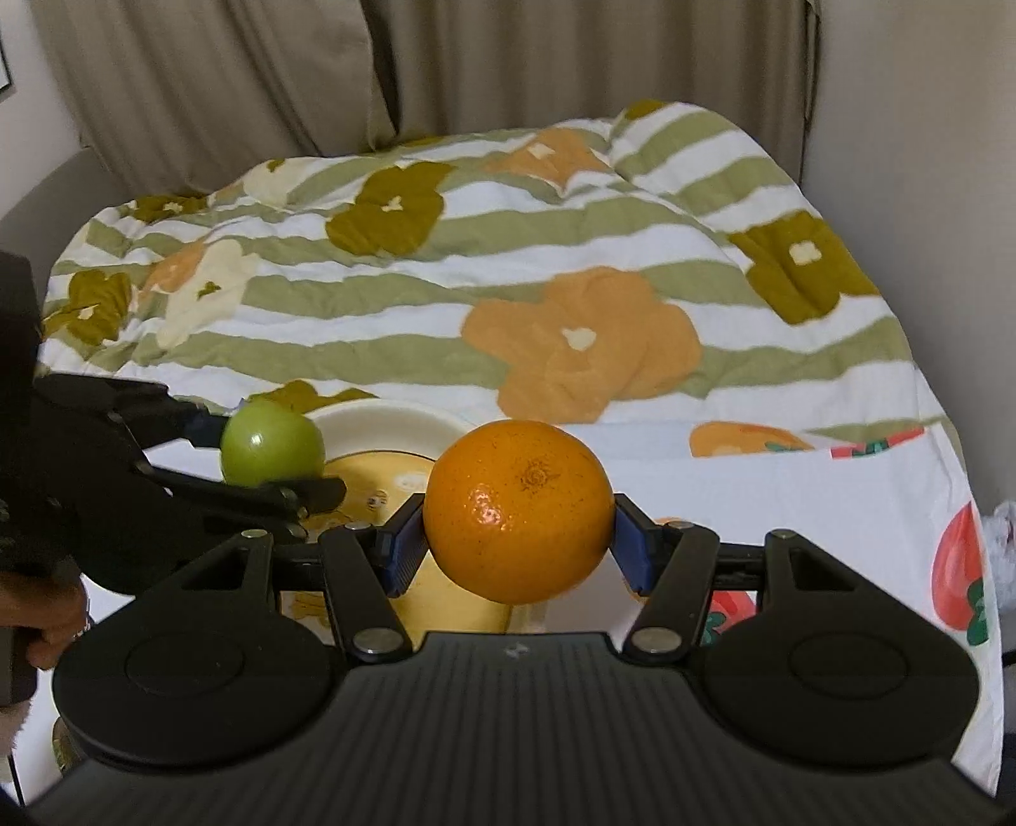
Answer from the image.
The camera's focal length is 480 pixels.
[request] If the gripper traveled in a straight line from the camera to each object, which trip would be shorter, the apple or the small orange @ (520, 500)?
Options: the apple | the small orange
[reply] the small orange
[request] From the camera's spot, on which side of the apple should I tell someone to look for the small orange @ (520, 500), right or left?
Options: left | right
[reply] right
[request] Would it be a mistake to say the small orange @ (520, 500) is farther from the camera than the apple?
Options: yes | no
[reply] yes
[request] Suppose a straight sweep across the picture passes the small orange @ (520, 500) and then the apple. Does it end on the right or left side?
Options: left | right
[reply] left
